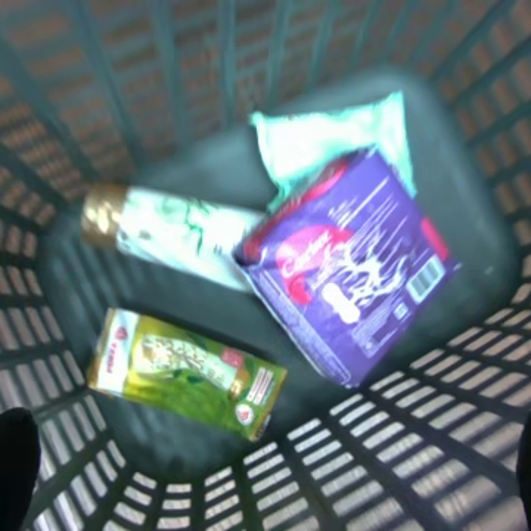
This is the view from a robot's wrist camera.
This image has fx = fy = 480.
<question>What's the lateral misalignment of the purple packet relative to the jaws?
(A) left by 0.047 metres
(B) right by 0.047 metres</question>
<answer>B</answer>
